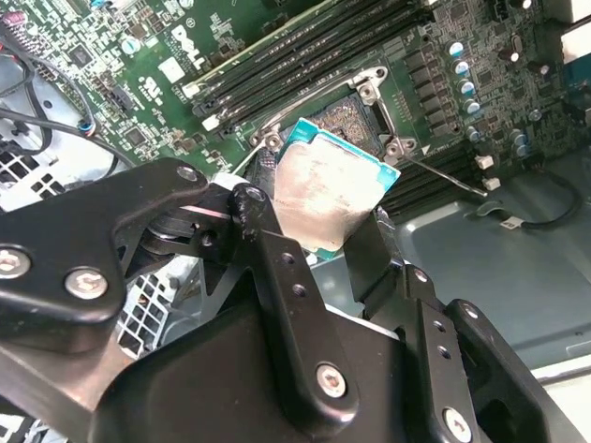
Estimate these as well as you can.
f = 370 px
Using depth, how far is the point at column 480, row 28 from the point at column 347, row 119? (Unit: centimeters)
9 centimeters
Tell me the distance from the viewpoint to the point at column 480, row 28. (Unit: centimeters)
22 centimeters
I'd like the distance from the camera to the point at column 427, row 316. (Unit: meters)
0.10 meters
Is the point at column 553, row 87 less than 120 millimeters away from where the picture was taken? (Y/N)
N
